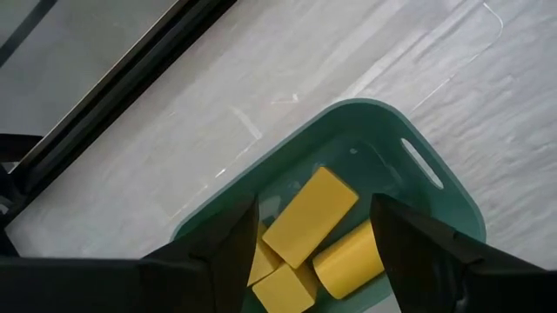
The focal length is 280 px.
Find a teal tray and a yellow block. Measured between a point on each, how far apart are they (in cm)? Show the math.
Teal tray: at (360, 139), depth ≈ 19.4 cm
Yellow block: at (325, 199), depth ≈ 17.1 cm
Gap across the image ≈ 4.7 cm
Depth gap = 19.4 − 17.1 = 2.3 cm
Straight-line distance = √(gap across the image² + depth gap²) = √(4.7² + 2.3²) = 5.2 cm
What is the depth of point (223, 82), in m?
0.224
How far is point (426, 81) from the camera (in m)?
0.193
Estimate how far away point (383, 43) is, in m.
0.200
